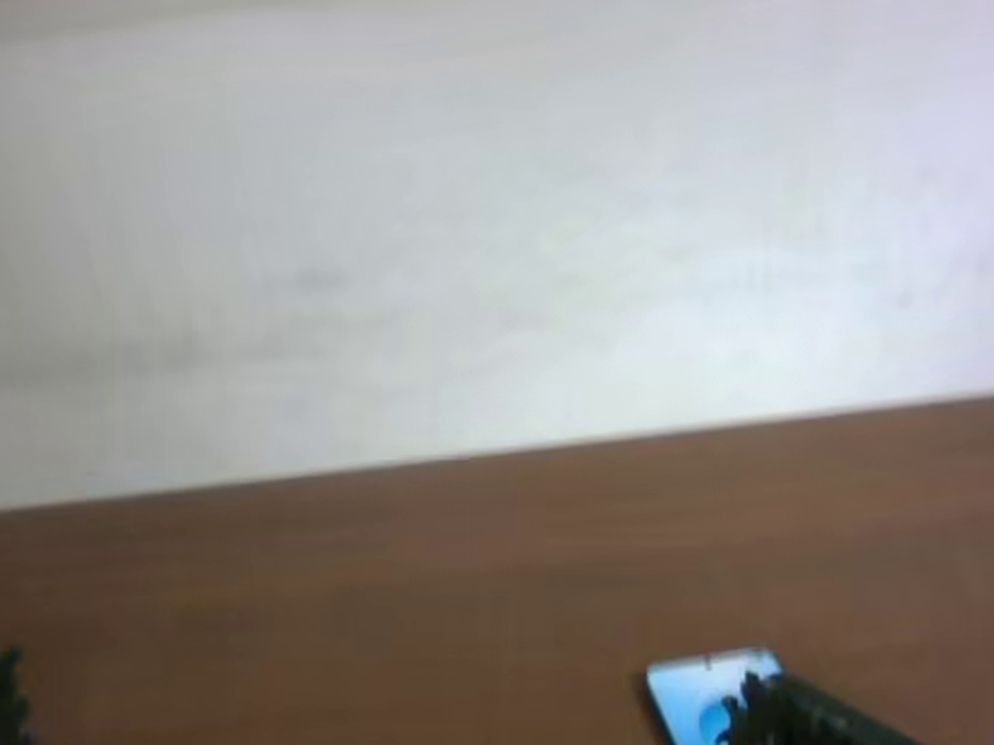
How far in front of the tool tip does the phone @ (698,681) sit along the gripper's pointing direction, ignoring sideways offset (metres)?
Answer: 0.249m in the pointing direction.
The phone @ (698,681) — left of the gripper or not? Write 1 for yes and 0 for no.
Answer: 0
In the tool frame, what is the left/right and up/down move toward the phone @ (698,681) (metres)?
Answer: The gripper should go 0.166m right and 0.235m down.
